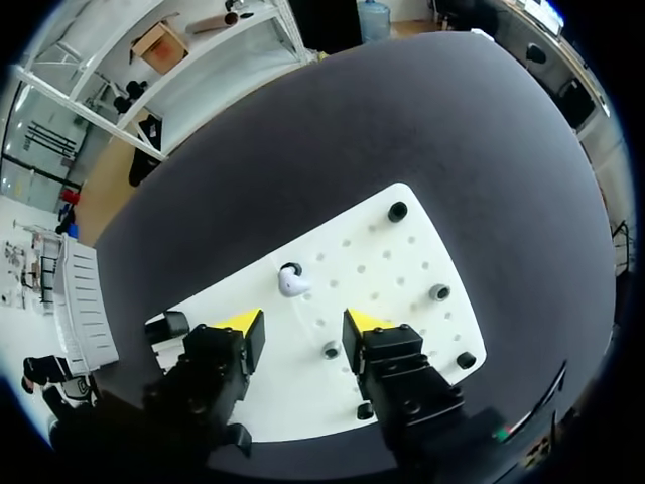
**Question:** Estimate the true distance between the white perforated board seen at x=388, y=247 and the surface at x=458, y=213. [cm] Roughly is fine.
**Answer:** 6 cm

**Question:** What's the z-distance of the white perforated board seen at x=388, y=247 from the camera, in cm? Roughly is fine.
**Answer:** 13 cm

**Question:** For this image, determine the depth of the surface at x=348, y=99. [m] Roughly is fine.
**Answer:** 0.17 m

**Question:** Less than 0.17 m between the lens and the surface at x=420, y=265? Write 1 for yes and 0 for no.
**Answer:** 1

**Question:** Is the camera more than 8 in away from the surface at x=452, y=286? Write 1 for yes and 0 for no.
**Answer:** 0

